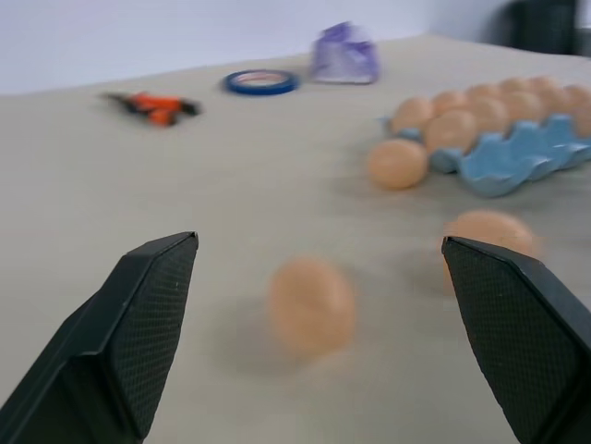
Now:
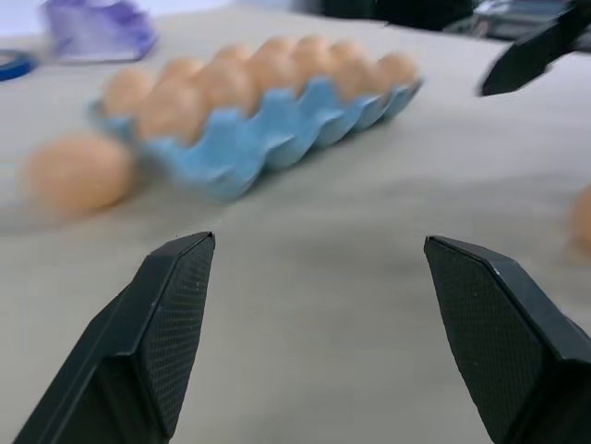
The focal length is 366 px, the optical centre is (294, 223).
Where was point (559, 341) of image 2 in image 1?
on the gripper
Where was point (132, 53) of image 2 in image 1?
[367, 77]
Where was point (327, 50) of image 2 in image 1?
[563, 92]
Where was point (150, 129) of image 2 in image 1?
[437, 140]
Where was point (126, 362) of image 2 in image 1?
on the gripper
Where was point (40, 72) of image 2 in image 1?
[304, 89]
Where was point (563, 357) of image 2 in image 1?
on the gripper
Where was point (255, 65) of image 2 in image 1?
[506, 99]
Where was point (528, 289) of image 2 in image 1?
on the gripper
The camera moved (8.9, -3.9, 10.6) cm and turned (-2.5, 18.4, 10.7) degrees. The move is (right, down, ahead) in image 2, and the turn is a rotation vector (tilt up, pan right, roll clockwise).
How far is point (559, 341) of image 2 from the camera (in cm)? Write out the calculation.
Same point in image 1: it moves with the camera, so can't triangulate
Depth by eye ≈ 5.8 cm
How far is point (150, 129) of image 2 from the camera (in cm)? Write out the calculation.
Same point in image 1: (437, 140)
Lens distortion: small
Corrected for the turn = (437, 140) rotated by (2.5, -18.4, -10.7) degrees = (296, 115)
Shift in x = 296 - 150 = 146 px
Pixels from centre = 296 - 294 = 2 px
Depth = (focal length * move right - pixels from centre * move ahead) / shift = (366 * 8.9 - 2 * 10.6) / 146 = (3257.4 - 21.2) / 146 = 3236.2 / 146 = 22.2 cm
